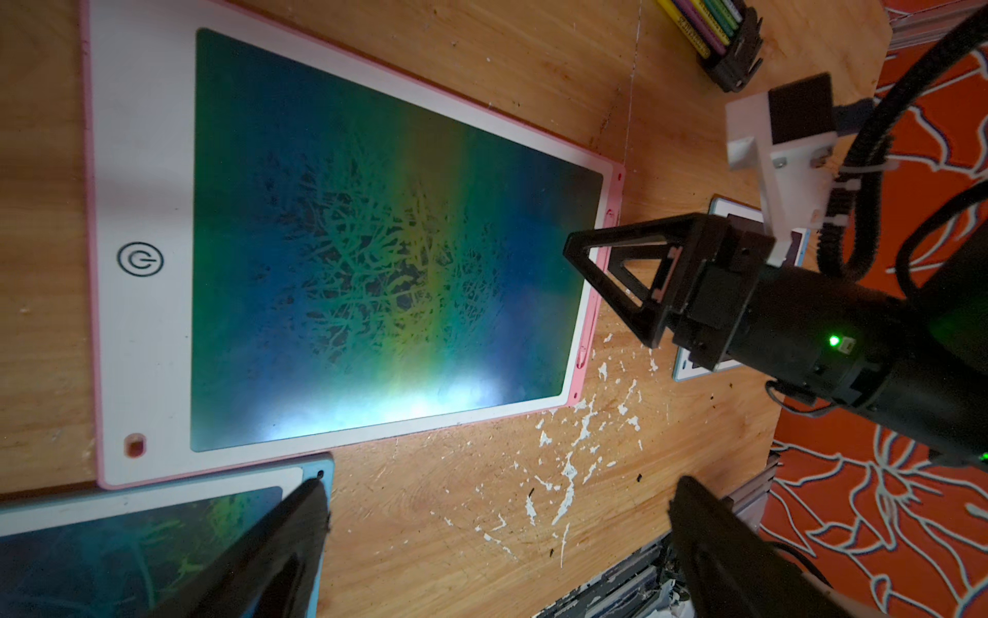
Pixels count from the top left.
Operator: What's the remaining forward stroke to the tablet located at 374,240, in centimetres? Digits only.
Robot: 11.4
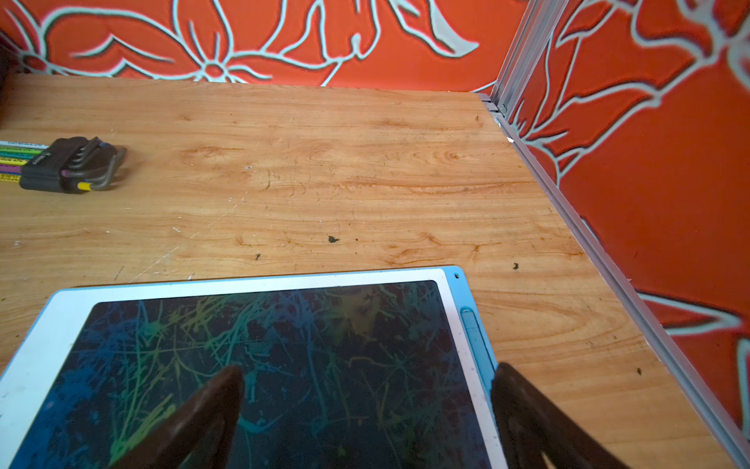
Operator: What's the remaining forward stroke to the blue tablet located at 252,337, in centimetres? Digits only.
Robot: 5.7
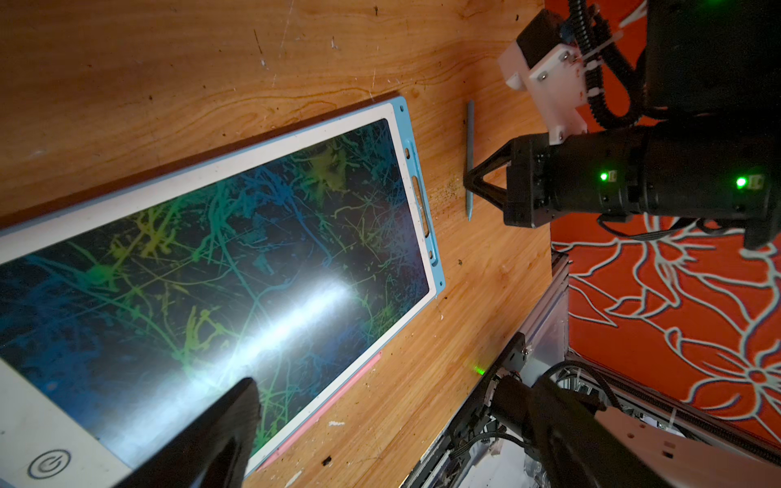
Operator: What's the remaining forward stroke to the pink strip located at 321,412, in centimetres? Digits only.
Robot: 7.8
